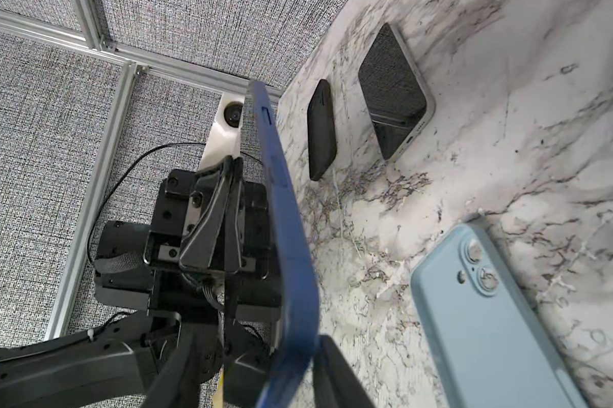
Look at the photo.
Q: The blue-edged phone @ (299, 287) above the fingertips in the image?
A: yes
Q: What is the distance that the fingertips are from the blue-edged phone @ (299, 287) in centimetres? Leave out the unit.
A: 3.9
